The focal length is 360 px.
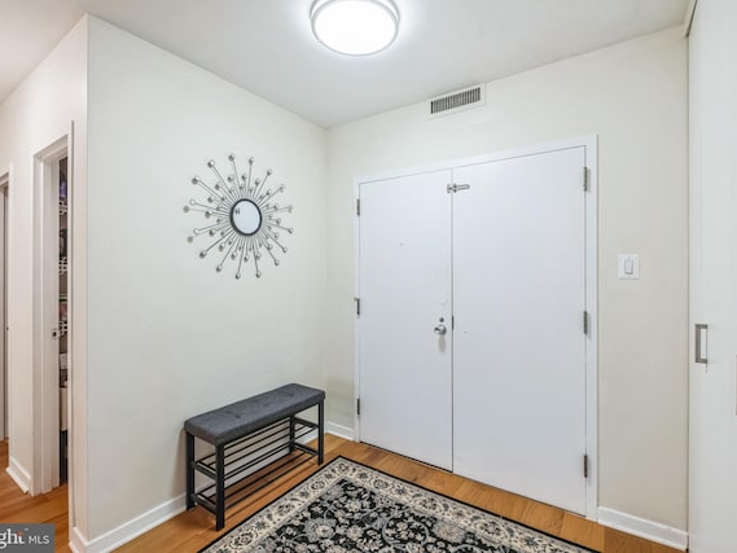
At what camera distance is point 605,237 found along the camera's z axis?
1856 millimetres

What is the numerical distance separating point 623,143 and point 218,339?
2.52 metres

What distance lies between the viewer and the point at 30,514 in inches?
79.5

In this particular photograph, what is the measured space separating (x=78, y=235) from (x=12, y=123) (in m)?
1.51

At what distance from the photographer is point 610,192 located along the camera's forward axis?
72.5 inches

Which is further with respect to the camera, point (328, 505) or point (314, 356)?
point (314, 356)

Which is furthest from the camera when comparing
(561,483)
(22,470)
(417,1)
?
(22,470)

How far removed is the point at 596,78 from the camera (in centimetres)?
189

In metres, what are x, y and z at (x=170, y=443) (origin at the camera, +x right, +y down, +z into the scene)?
(-1.08, 0.91, 1.99)

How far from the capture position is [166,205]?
1.97 metres

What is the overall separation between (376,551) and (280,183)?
2.30m

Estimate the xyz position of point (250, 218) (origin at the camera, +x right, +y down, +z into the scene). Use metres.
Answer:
(-0.78, -0.38, 2.40)

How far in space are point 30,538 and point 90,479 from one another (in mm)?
531

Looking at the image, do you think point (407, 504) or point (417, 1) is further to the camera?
point (407, 504)

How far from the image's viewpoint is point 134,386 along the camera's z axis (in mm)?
1848

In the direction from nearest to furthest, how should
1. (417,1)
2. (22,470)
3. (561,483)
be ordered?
(417,1), (561,483), (22,470)

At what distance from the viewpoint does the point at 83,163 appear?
1716 mm

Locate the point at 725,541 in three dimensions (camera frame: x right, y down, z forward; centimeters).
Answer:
(111, 83, 108)

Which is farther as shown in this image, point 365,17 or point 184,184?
point 184,184

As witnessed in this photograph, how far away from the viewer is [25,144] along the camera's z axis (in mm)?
2301

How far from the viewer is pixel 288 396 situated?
2.41 meters

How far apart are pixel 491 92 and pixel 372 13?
3.13ft

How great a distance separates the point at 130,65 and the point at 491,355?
253cm
